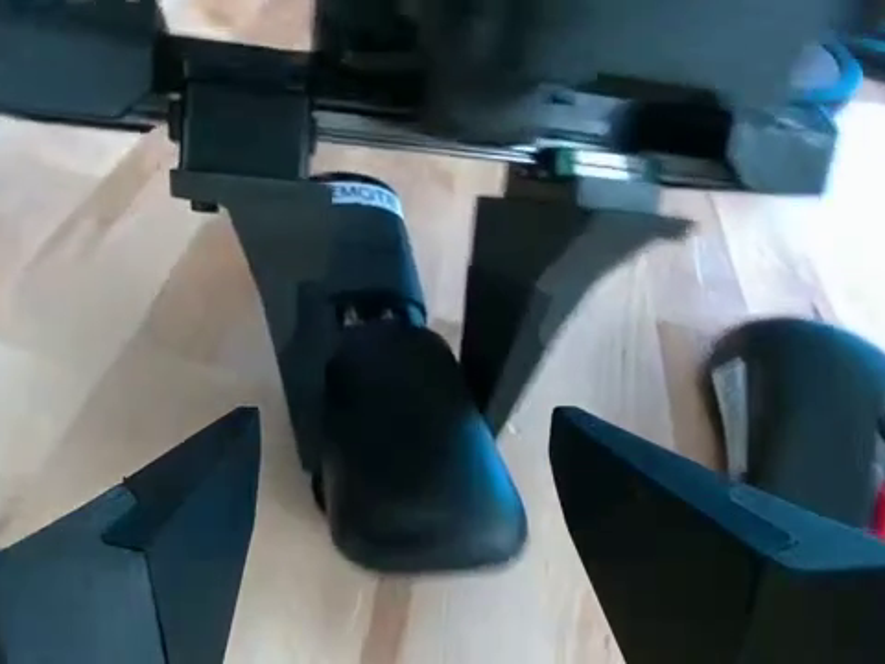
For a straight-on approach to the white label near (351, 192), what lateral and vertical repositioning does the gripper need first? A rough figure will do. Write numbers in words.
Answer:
Left by one inch / up by one inch
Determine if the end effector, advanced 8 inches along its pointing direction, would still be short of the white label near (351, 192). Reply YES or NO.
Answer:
NO
